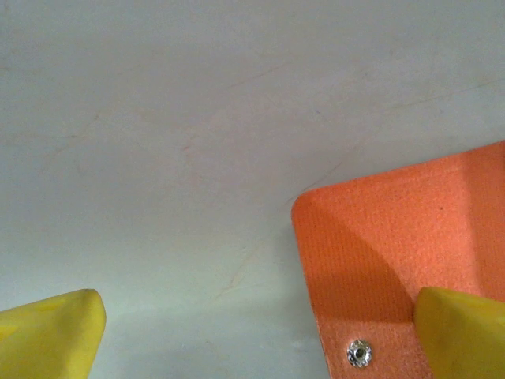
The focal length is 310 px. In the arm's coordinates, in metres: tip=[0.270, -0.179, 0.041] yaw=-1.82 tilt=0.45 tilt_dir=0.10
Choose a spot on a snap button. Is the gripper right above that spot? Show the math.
Snap button: at (360, 352)
Going straight down, the gripper lands at: (269, 277)
Gap right in the image ~ 0.030 m
Gap up in the image ~ -0.014 m
Image right, in the arm's axes = (cos(yaw), sin(yaw)) = (cos(-1.82), sin(-1.82)) = (-0.247, -0.969)
Image up, in the arm's axes = (-sin(yaw), cos(yaw)) = (0.969, -0.247)
Move = gap right * image right + gap up * image up = 0.030 * (-0.247, -0.969) + (-0.014) * (0.969, -0.247) = (-0.021, -0.026) m
New position = tip + move = (0.270, -0.179) + (-0.021, -0.026) = (0.249, -0.205) m
Length of the move = sqrt((-0.021)**2 + (-0.026)**2) = 0.033 m
Lined up (within 0.02 m)? 0.033 >= 0.02, so no
